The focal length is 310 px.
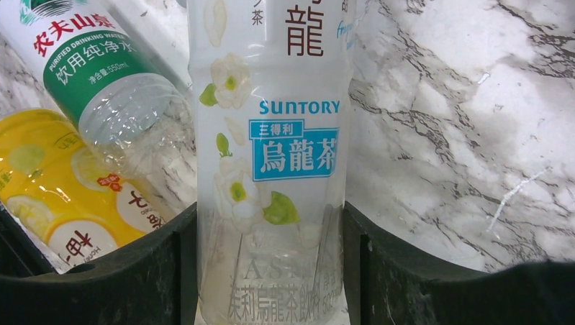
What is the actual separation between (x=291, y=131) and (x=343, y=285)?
71 mm

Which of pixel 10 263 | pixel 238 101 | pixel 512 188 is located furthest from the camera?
pixel 10 263

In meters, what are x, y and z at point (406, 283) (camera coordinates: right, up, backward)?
(0.024, -0.024, -0.062)

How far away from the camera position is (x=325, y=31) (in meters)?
0.10

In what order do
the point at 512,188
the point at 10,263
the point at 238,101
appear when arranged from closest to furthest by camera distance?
the point at 238,101 < the point at 512,188 < the point at 10,263

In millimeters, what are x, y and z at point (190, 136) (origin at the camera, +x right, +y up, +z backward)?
(-70, 18, -226)

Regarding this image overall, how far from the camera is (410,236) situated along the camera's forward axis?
184mm

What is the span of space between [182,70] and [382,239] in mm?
187

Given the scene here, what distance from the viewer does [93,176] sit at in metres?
0.20

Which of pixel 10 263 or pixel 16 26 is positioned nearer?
pixel 16 26

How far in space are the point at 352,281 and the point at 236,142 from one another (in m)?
0.07

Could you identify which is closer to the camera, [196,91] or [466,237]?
[196,91]

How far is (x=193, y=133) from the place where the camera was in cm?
22.5

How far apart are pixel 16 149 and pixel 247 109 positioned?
0.19 metres

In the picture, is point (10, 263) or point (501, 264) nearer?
point (501, 264)

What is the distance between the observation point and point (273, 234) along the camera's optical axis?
10.2 centimetres

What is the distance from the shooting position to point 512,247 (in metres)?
0.17

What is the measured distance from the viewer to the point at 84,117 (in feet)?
0.57

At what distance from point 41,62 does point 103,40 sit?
0.04m

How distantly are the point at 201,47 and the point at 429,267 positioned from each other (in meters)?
0.09

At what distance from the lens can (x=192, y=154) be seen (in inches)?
8.93

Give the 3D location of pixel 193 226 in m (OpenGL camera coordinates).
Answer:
(-0.036, -0.024, -0.118)

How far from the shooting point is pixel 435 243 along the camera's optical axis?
0.18 metres
